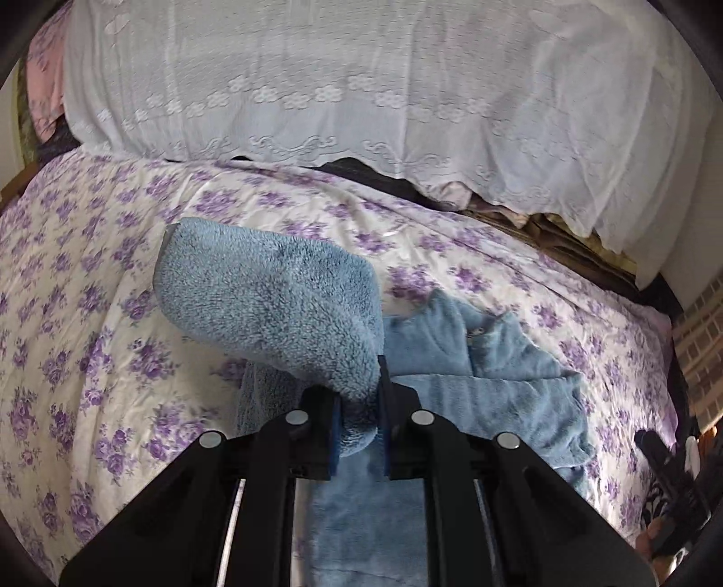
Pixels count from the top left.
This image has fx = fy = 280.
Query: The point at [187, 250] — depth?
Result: 3.9 inches
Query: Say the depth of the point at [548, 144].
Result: 14.5 inches
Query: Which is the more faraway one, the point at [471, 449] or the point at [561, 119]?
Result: The point at [561, 119]
